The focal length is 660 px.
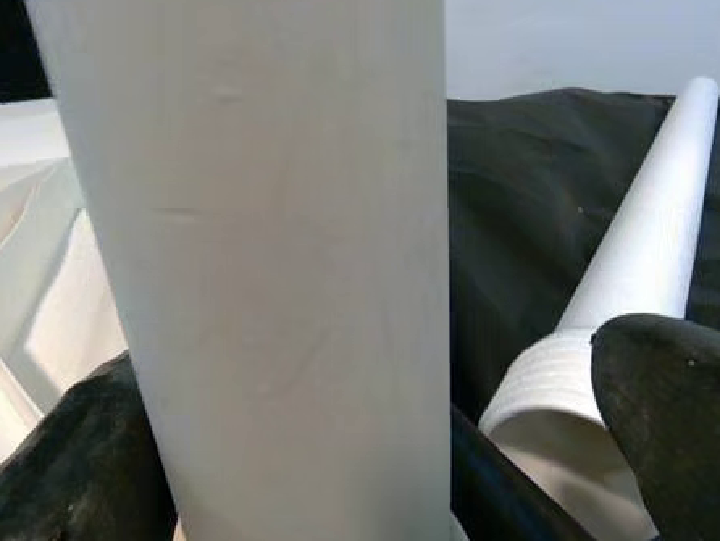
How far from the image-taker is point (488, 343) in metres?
0.254

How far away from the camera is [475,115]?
483 millimetres

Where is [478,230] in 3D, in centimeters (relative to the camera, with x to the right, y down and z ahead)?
(6.3, -2.2, 35.1)

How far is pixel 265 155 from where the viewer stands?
0.050 meters

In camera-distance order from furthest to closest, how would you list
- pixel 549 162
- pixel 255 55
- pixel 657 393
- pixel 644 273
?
pixel 549 162
pixel 644 273
pixel 657 393
pixel 255 55

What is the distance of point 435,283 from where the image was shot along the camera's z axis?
0.202ft

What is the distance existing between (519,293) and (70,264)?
0.754 feet

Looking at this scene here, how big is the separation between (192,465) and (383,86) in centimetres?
4.0

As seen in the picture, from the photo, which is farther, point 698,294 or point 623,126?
point 623,126

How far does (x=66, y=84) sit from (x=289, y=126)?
0.77 inches

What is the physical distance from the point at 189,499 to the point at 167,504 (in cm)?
1.3

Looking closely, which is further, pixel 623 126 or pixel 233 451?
pixel 623 126

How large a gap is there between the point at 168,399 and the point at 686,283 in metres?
0.259

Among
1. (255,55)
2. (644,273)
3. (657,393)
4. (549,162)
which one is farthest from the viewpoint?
(549,162)

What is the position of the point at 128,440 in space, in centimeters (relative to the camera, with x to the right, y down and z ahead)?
(-2.5, 1.8, 6.9)

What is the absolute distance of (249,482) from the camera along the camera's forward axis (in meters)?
0.060

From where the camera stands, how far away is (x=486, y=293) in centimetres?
28.9

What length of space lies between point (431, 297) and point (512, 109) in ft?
1.490

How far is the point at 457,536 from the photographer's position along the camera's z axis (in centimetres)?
7.3

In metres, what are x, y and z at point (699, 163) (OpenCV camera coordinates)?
(0.202, -0.063, 0.391)

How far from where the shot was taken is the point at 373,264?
0.055 meters

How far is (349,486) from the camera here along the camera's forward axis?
6.0 centimetres
